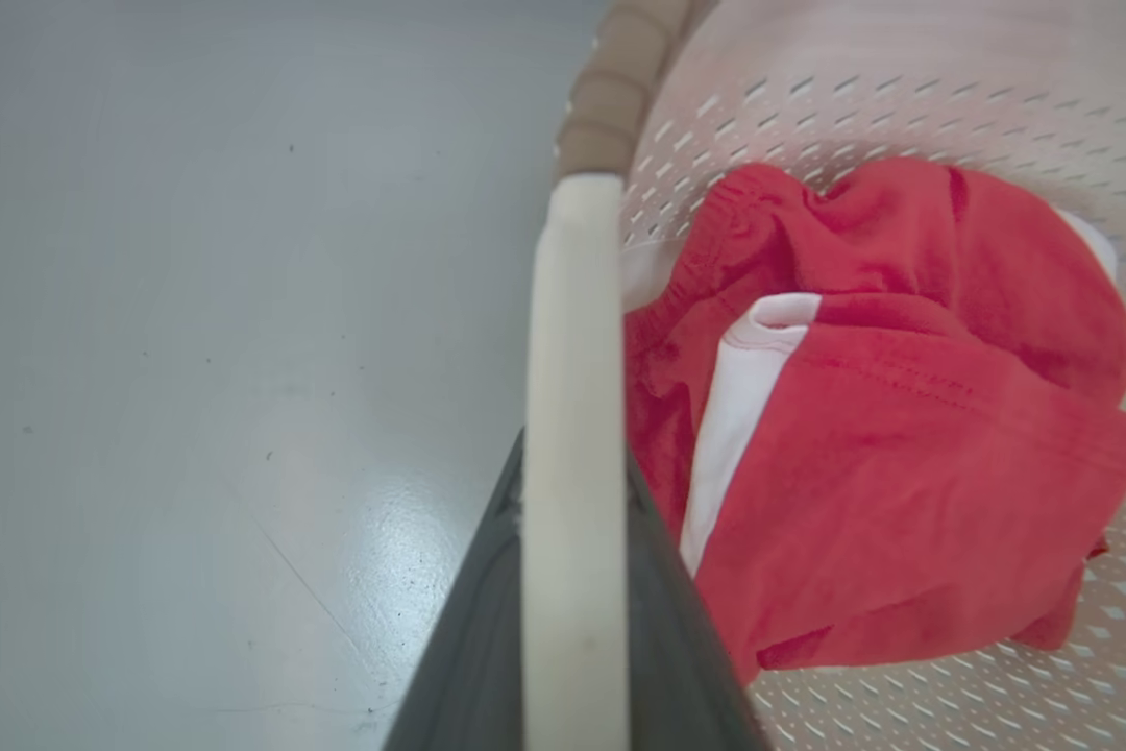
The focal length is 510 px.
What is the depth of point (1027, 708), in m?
0.177
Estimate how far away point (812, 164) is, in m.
0.155
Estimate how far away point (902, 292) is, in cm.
13.7
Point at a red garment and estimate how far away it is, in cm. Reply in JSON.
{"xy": [945, 455], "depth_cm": 13.3}
